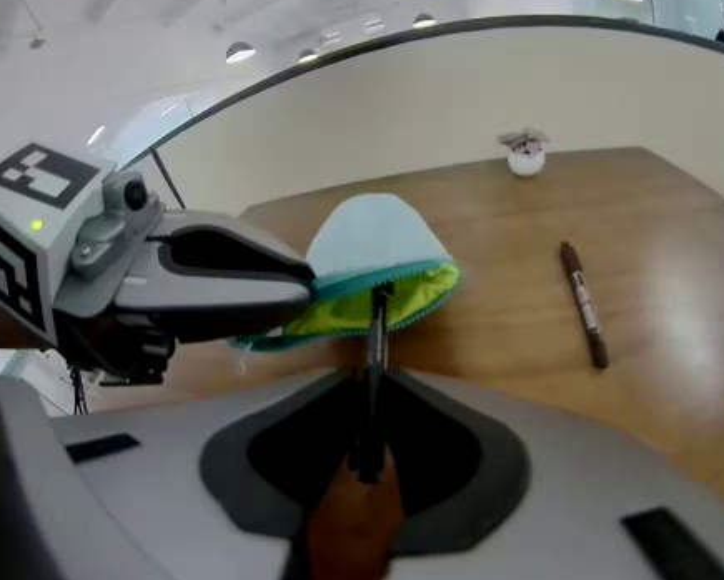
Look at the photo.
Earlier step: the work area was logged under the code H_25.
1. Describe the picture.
Two grippers work at an open light-blue pouch with a lime lining on a brown table, with a brown marker and a small potted plant nearby.
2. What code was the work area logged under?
H_25
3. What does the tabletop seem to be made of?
Wood, or a wood-look surface
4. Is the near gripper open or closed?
It is closed around a thin dark object.
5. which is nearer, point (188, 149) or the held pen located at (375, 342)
the held pen located at (375, 342)
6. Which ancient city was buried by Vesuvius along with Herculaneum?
Pompeii
